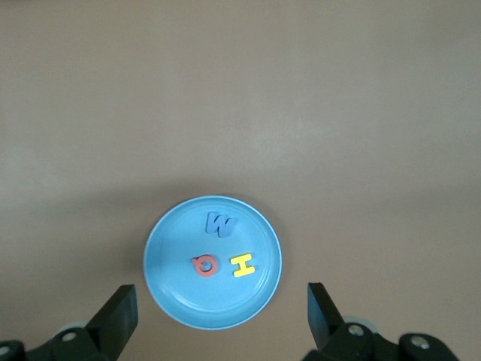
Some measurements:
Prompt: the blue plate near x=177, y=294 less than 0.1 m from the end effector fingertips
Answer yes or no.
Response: No

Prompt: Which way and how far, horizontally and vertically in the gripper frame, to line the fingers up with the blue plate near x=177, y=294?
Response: Left by 0.082 m, then down by 0.138 m

